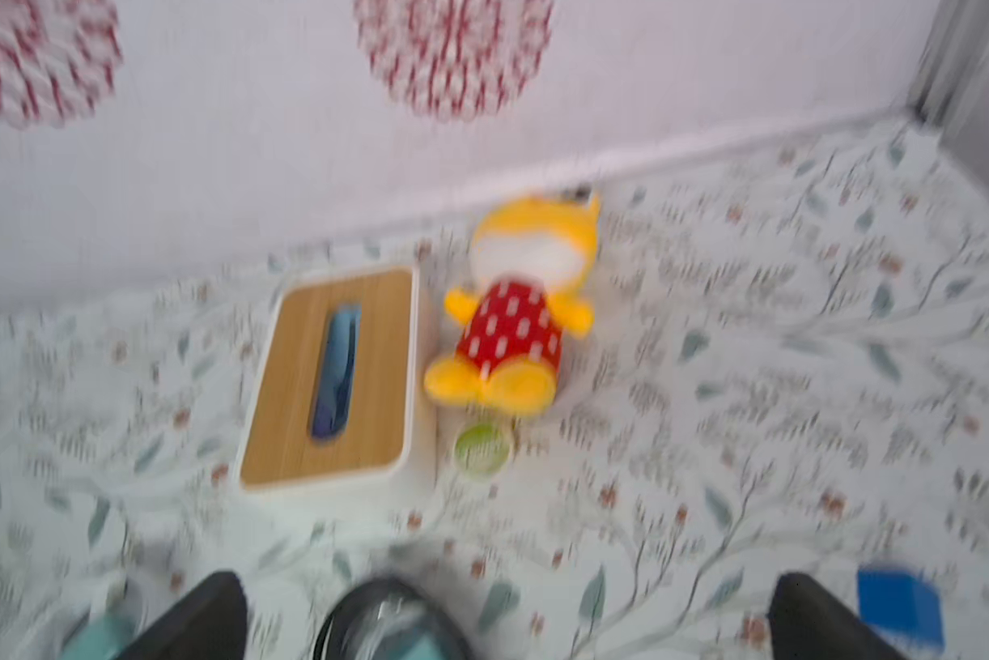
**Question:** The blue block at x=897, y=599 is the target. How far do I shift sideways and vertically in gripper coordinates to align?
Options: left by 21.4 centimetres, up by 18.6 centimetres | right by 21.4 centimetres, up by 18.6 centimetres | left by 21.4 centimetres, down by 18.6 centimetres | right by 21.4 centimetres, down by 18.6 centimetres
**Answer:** right by 21.4 centimetres, down by 18.6 centimetres

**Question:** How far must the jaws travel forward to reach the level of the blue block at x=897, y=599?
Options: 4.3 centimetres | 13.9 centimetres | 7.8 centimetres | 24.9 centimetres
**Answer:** 13.9 centimetres

